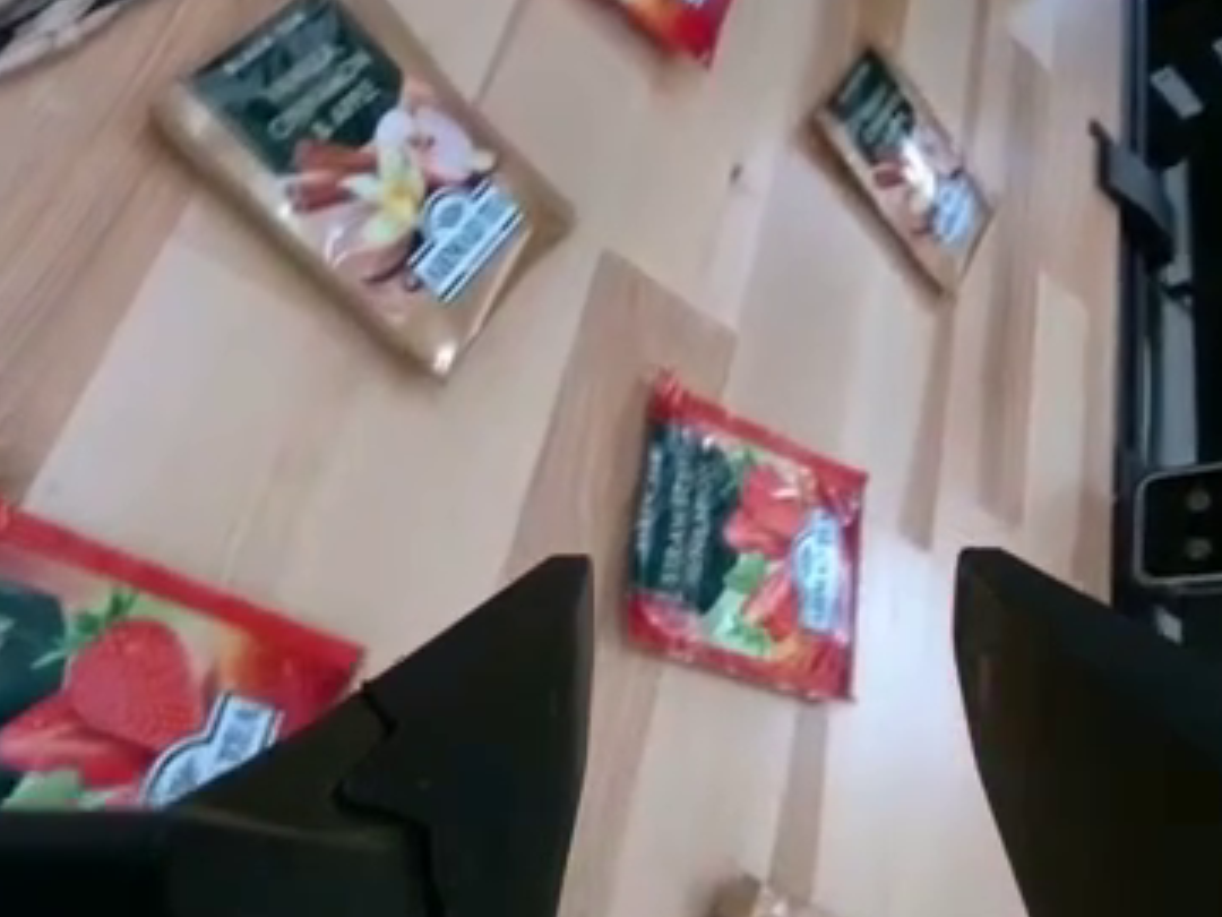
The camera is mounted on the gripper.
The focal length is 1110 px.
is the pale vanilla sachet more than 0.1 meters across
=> nope
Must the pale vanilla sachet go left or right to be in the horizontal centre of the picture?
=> right
